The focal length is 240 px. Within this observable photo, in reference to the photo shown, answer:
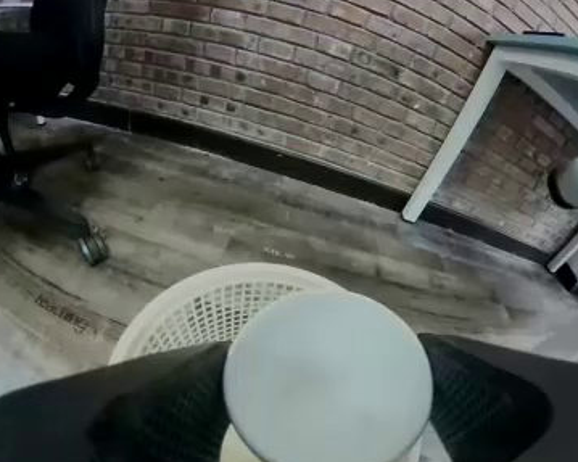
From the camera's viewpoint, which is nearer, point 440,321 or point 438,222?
point 440,321

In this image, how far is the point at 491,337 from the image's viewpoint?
22.01 inches

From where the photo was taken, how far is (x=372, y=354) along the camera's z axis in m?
0.074

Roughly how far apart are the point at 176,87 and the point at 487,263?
1.442 metres

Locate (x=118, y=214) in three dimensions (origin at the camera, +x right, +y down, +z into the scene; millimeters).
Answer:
(-453, -39, 594)

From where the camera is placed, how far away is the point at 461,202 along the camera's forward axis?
87.3cm

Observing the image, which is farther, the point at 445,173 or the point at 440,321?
the point at 445,173

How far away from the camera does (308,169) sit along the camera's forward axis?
2.969ft

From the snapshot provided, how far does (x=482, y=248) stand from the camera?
3.043ft

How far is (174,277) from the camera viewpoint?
0.515m

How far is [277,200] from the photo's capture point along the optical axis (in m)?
0.811

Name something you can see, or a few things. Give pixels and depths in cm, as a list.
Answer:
- brick wall (342, 21): 57.4 cm

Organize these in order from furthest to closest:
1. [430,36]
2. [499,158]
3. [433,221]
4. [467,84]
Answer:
[433,221] → [499,158] → [467,84] → [430,36]

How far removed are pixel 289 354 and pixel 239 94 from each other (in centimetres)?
88.2

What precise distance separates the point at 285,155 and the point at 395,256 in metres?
0.534

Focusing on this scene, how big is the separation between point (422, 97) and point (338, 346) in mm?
872

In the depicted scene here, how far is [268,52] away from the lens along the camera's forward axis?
671mm

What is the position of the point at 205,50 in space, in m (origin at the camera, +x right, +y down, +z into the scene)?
(-0.299, -0.594, 0.693)
